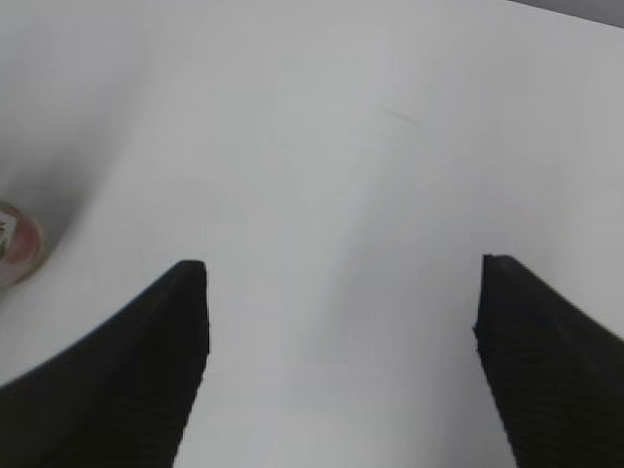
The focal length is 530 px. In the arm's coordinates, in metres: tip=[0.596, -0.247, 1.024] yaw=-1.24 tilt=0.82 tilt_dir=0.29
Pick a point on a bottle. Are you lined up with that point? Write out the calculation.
Bottle: at (20, 234)
Where the gripper would land if it went straight down: (322, 370)
Error right in the image ≈ -0.199 m
Error up in the image ≈ 0.088 m
Image right, in the arm's axes = (cos(yaw), sin(yaw)) = (cos(-1.24), sin(-1.24)) = (0.325, -0.946)
Image up, in the arm's axes = (-sin(yaw), cos(yaw)) = (0.946, 0.325)
Move = error right × image right + error up × image up = -0.199 × (0.325, -0.946) + 0.088 × (0.946, 0.325) = (0.019, 0.217) m
Goal = tip + move = (0.596, -0.247) + (0.019, 0.217) = (0.615, -0.030) m
Length of the move = √(0.019² + 0.217²) = 0.218 m
Lined up (within 0.02 m)? 0.218 ≥ 0.02, so no
